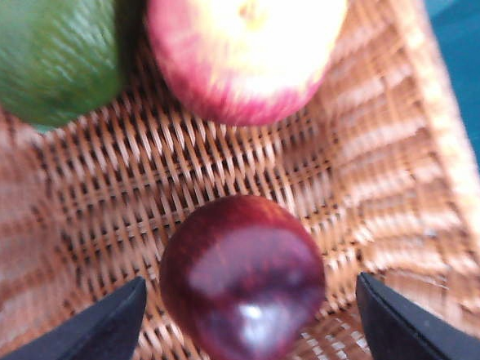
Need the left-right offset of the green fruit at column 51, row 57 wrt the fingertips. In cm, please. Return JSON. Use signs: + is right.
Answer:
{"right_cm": -6.9}
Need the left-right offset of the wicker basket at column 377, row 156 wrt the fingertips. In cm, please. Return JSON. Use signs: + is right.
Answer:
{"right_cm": 5.4}
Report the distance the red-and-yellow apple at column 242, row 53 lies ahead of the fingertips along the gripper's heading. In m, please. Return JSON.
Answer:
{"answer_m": 0.023}
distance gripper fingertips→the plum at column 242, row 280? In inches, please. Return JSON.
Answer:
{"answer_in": 0.2}
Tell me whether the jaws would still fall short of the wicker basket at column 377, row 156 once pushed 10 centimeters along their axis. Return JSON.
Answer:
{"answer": false}
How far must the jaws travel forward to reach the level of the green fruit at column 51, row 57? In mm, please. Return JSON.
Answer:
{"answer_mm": 30}
